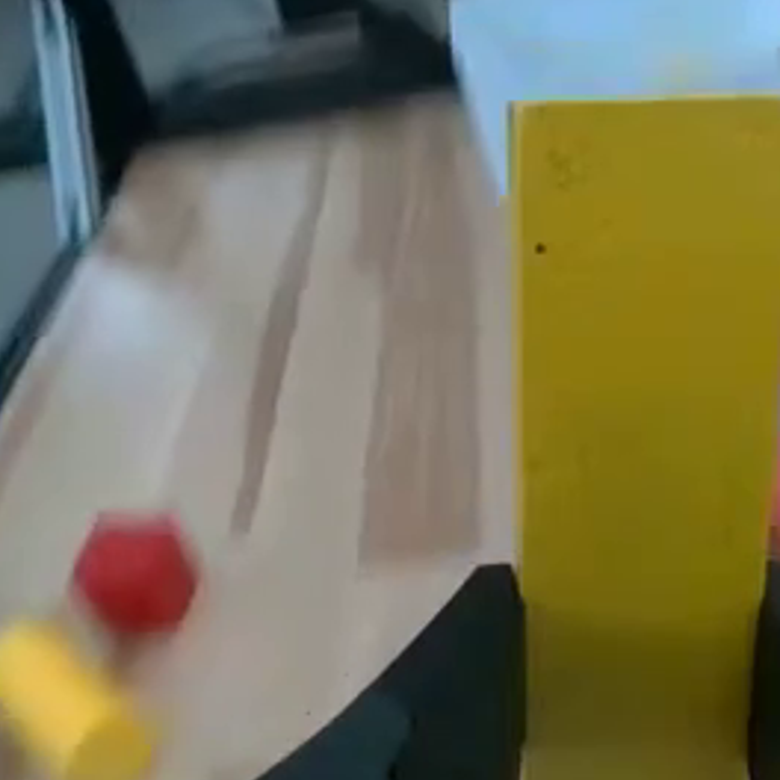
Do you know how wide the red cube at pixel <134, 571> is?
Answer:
3.9 cm
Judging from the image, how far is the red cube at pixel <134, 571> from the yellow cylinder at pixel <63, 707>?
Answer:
5.1 cm
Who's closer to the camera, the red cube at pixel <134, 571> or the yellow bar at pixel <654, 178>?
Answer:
the yellow bar
